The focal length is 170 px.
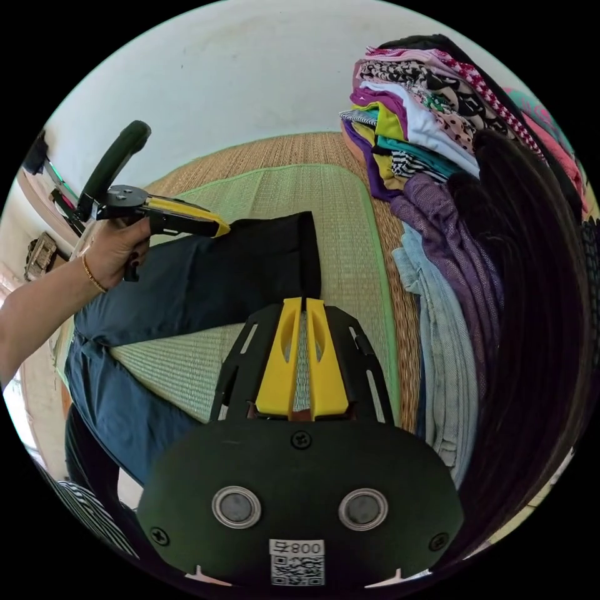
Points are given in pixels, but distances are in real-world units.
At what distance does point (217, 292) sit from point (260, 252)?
0.08 metres

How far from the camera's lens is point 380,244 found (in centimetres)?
23.0

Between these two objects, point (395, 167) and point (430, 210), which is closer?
point (430, 210)

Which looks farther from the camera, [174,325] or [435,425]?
[174,325]

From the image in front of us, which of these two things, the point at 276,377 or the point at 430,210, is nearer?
the point at 276,377

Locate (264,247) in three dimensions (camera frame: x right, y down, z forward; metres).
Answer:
(-0.055, -0.087, 0.245)

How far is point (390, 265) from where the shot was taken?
218 mm

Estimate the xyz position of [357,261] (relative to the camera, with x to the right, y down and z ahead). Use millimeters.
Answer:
(75, -61, 225)

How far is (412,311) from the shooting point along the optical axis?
0.19 metres

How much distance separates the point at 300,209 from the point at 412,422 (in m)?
0.34

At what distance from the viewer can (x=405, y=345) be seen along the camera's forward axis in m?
0.18

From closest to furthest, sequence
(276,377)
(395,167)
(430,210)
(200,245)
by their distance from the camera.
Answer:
(276,377)
(430,210)
(395,167)
(200,245)

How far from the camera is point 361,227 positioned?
244 millimetres

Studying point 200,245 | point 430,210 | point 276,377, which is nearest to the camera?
point 276,377

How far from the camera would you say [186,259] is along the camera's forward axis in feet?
0.87

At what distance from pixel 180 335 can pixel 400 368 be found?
0.962ft

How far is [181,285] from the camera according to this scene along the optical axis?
246mm

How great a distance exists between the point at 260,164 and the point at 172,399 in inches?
20.74

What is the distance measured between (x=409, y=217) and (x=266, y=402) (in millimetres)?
166

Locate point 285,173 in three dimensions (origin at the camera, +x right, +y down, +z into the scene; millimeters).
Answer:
(-36, -292, 321)

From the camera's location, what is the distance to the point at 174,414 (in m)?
0.17

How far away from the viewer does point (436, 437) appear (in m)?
0.11

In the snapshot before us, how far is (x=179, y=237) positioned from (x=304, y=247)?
0.27 m
